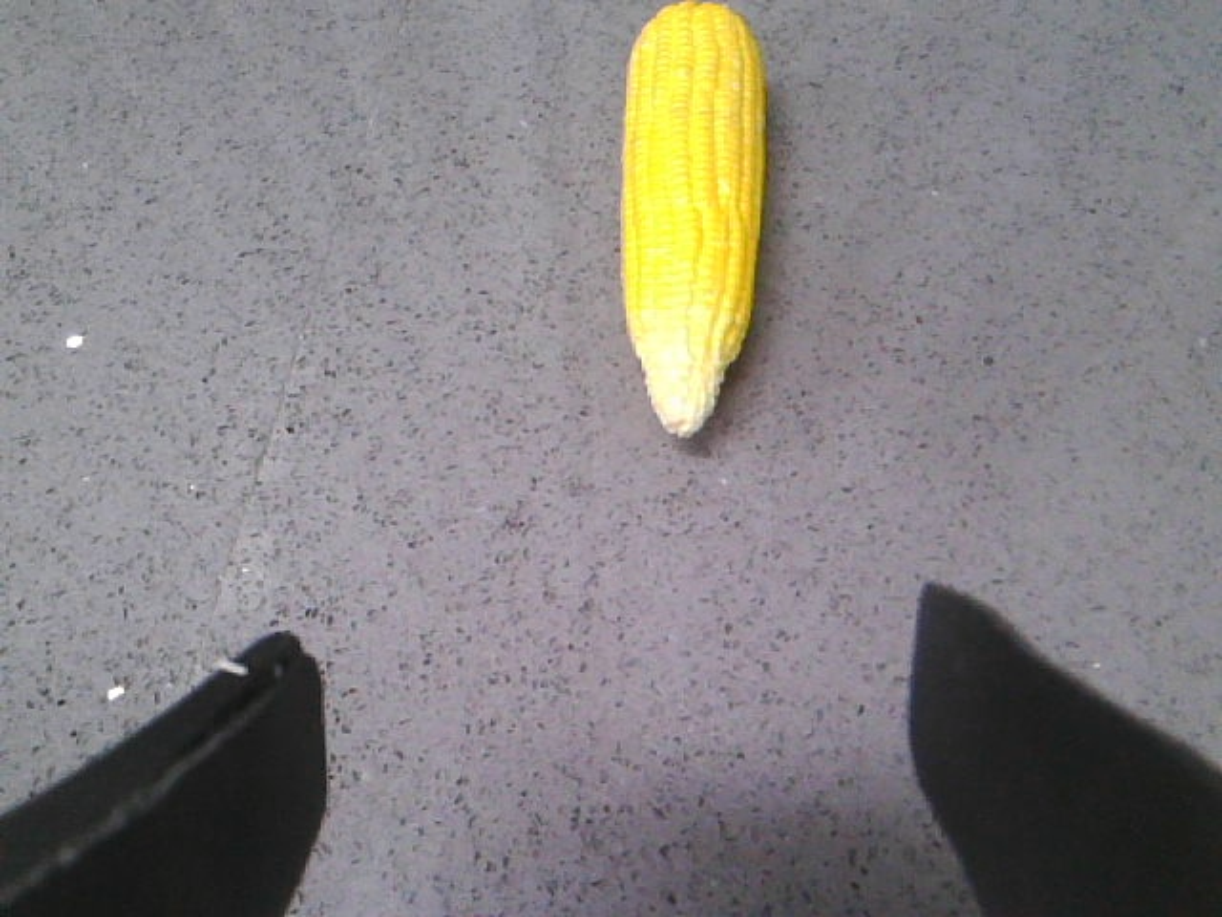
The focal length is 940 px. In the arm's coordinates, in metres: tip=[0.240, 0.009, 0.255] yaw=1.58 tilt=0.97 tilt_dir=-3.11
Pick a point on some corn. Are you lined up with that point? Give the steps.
Corn: at (694, 119)
Going straight down, the gripper lands at: (651, 898)
Error right in the picture ~ 0.023 m
Error up in the picture ~ 0.233 m
Picture right, in the arm's axes = (cos(yaw), sin(yaw)) = (cos(1.58), sin(1.58)) = (-0.009, 1.000)
Picture up, in the arm's axes = (-sin(yaw), cos(yaw)) = (-1.000, -0.009)
Move = error right * picture right + error up * picture up = 0.023 * (-0.009, 1.000) + 0.233 * (-1.000, -0.009) = (-0.233, 0.021) m
Goal = tip + move = (0.240, 0.009) + (-0.233, 0.021) = (0.007, 0.030) m
Distance to move = sqrt((-0.233)**2 + 0.021**2) = 0.234 m
Lined up (within 0.02 m)? 0.234 >= 0.02, so no
